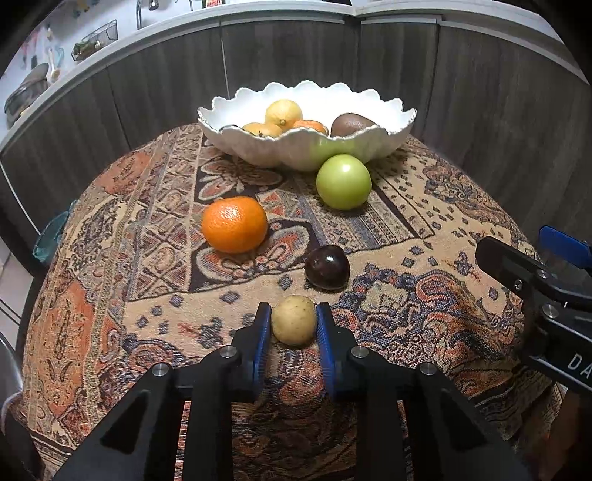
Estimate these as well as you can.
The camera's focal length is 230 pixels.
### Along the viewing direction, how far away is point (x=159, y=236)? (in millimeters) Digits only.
180

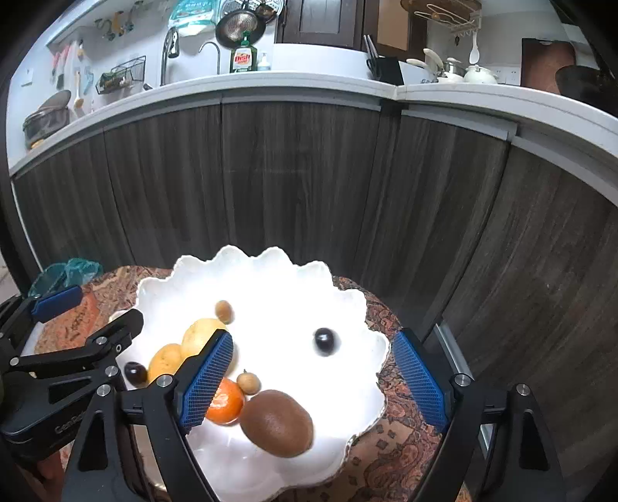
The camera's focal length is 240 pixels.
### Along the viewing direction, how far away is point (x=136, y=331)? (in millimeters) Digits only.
120

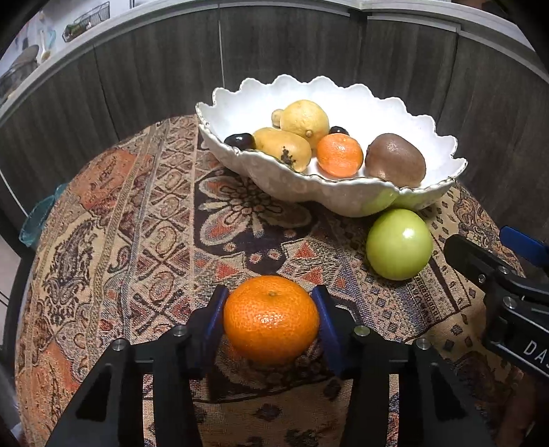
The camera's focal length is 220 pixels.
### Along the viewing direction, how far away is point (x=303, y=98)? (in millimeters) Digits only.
291

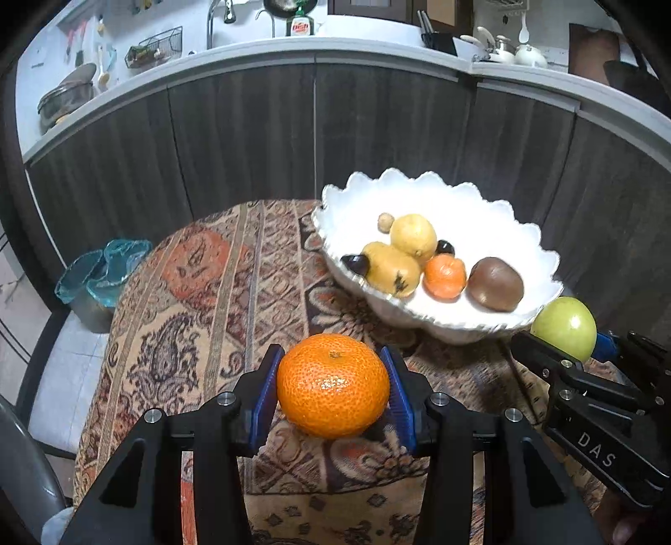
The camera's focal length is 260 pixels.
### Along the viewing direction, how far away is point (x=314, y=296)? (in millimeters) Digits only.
259

